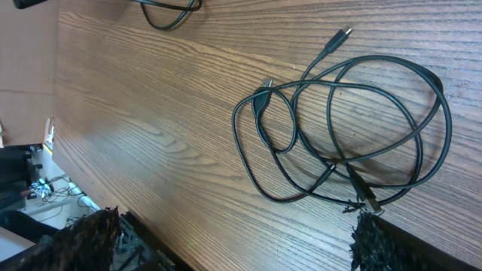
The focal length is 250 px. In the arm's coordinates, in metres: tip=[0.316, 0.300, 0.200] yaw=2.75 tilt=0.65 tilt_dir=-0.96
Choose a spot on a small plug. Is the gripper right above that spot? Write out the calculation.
Small plug: at (339, 38)
Going straight down, the gripper lands at: (340, 151)
Gap right in the picture: about -0.005 m
Gap up in the picture: about 0.118 m
Picture right, in the arm's axes = (cos(yaw), sin(yaw)) = (cos(2.75), sin(2.75)) = (-0.924, 0.382)
Picture up, in the arm's axes = (-sin(yaw), cos(yaw)) = (-0.382, -0.924)
Move = gap right * picture right + gap up * picture up = -0.005 * (-0.924, 0.382) + 0.118 * (-0.382, -0.924) = (-0.040, -0.111) m
New position = tip + move = (0.316, 0.300) + (-0.040, -0.111) = (0.276, 0.189) m
Distance to move = sqrt((-0.040)^2 + (-0.111)^2) = 0.118 m
Lined up (within 0.02 m)? 0.118 >= 0.02, so no
